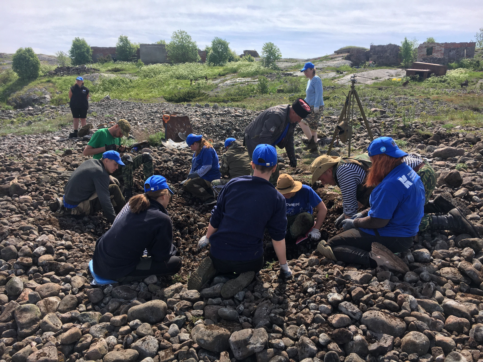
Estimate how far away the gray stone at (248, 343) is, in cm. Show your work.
Endpoints: (231, 348), (267, 332)
Real size: about 29.2 cm
Size in the image = sqrt((267 - 231)^2 + (348 - 332)^2) = 39 px
Focal length: about 320 px
Distance = focal length * real size / size in the image = 320 * 29.2 / 39 = 239.6 cm
